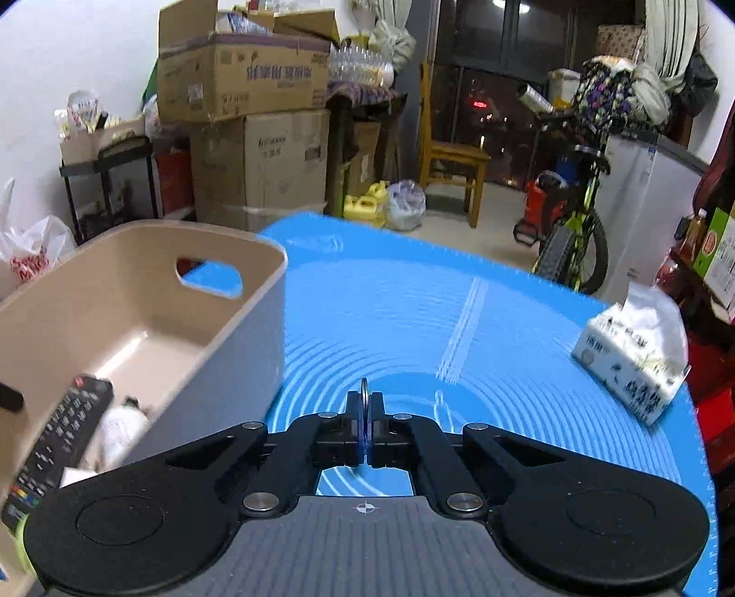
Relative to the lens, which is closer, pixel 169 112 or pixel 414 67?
pixel 169 112

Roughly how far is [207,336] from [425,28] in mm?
2208

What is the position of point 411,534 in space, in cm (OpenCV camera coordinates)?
(0.7, 3.9, 4.7)

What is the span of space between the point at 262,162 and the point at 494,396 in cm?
84.4

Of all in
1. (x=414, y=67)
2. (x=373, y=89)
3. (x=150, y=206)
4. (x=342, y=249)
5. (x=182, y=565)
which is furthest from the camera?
(x=414, y=67)

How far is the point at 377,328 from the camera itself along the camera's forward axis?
0.365 metres

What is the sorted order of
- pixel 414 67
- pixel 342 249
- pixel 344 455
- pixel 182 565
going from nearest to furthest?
1. pixel 182 565
2. pixel 344 455
3. pixel 342 249
4. pixel 414 67

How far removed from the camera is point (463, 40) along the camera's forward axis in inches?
89.44

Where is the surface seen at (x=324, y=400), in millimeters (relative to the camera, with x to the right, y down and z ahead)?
(-36, 84, 279)

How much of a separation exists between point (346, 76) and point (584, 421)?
1.253m

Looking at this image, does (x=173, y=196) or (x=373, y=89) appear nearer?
(x=173, y=196)

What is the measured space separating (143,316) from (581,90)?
2.160 m

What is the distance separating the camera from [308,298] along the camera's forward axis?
0.402 metres

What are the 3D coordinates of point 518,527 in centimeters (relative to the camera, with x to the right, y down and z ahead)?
(2.5, 3.8, 4.4)

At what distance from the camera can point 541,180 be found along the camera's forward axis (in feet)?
5.996

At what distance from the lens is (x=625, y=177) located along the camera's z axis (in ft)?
3.678

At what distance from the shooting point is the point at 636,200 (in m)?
1.008

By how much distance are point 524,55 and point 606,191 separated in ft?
5.788

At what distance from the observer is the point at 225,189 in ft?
2.935

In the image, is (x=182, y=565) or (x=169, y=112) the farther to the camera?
(x=169, y=112)

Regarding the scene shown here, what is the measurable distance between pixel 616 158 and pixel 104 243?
1811mm

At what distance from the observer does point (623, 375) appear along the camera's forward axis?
0.285 metres

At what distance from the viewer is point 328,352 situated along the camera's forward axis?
0.328m
